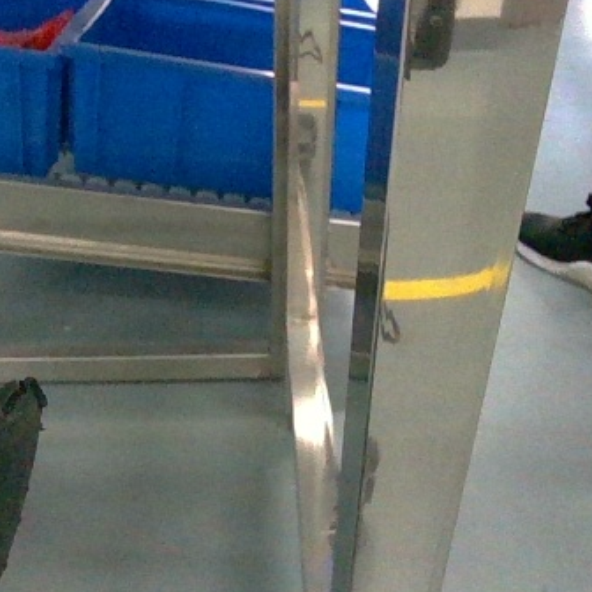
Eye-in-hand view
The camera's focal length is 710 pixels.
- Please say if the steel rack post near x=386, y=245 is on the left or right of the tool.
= right
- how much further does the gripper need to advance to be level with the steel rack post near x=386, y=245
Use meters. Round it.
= 0.09
